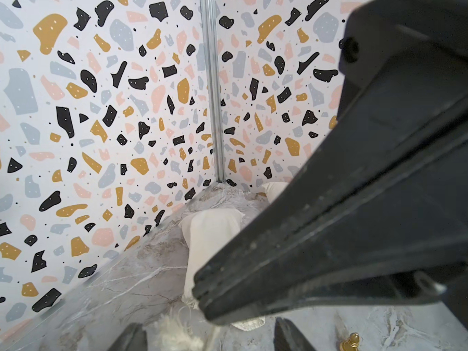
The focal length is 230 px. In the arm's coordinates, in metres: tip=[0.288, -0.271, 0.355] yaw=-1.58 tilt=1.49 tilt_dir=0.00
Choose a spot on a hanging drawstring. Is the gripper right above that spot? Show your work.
Hanging drawstring: at (181, 338)
Spot straight below the gripper: below the image
Gap right in the image ~ -0.088 m
Gap up in the image ~ 0.193 m
Image right, in the arm's axes = (cos(yaw), sin(yaw)) = (cos(-1.58), sin(-1.58)) = (-0.009, -1.000)
Image up, in the arm's axes = (-sin(yaw), cos(yaw)) = (1.000, -0.009)
Move = gap right * image right + gap up * image up = -0.088 * (-0.009, -1.000) + 0.193 * (1.000, -0.009) = (0.194, 0.086) m
Goal = tip + move = (0.288, -0.271) + (0.194, 0.086) = (0.482, -0.185) m
Distance to move = sqrt(0.194**2 + 0.086**2) = 0.212 m
Lined up (within 0.02 m)? 0.212 >= 0.02, so no
